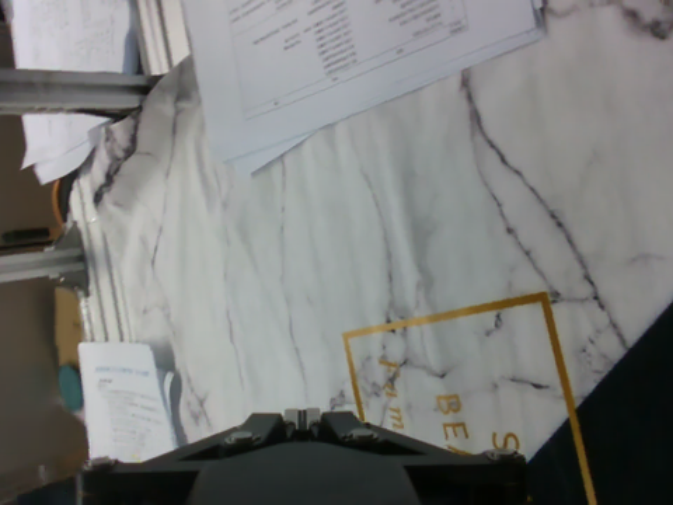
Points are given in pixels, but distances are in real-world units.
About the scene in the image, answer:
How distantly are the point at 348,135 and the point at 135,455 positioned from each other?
0.52m

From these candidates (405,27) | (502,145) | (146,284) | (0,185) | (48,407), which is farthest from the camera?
(48,407)

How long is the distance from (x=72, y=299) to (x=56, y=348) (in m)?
0.25

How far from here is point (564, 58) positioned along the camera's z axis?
13.91 inches

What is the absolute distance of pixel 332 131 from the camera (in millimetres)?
479

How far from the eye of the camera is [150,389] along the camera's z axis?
2.353ft

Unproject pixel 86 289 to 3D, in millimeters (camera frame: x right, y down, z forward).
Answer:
(-323, 48, 810)

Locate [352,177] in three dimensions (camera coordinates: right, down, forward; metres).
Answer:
(0.012, -0.056, 0.472)

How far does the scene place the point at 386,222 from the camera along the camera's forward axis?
456 mm

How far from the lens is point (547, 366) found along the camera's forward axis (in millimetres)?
386

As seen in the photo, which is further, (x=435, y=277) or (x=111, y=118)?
(x=111, y=118)

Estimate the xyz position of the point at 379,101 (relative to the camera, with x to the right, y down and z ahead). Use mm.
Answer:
(30, -105, 443)

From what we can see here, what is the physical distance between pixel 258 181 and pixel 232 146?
0.04 metres

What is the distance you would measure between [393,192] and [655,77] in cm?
17.7

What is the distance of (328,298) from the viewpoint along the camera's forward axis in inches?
19.97

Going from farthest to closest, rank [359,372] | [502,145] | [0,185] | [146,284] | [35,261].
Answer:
[0,185], [35,261], [146,284], [359,372], [502,145]

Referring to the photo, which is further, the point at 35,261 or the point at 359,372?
the point at 35,261

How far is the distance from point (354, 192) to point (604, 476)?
244 mm

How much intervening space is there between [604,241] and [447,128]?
120 mm

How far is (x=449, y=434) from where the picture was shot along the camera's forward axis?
0.44 meters

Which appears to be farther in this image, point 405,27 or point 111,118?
point 111,118

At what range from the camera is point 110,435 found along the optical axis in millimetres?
805

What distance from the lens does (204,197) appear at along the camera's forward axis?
23.80 inches
